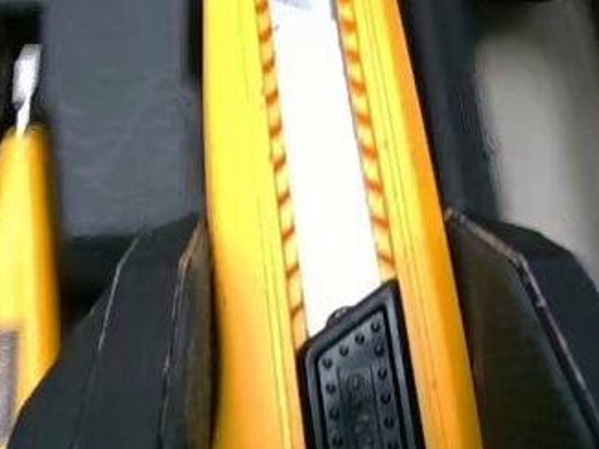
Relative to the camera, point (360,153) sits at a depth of 9.9 centimeters.
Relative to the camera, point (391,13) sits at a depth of 10.6 centimeters.
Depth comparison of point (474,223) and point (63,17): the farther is point (63,17).
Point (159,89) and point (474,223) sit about 5.7 centimeters from each other.
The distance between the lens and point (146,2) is 12.2 centimeters.
